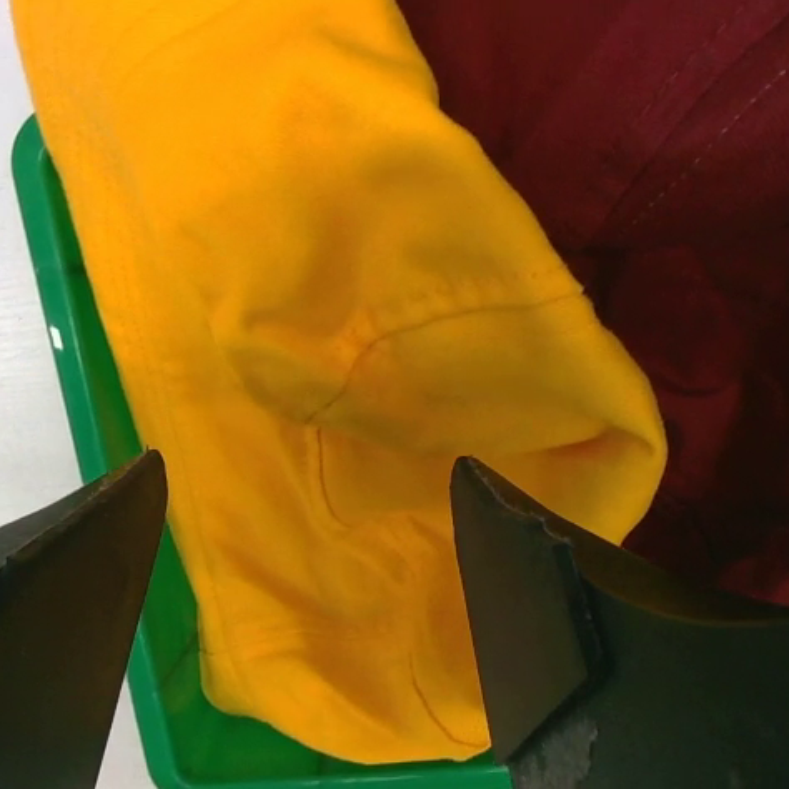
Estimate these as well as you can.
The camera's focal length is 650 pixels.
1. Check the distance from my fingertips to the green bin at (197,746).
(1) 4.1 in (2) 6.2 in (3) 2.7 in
(2)
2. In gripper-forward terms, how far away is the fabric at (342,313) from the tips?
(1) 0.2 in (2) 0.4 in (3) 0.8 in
(3)
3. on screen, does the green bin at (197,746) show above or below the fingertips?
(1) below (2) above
(1)
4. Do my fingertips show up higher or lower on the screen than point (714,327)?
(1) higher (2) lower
(2)
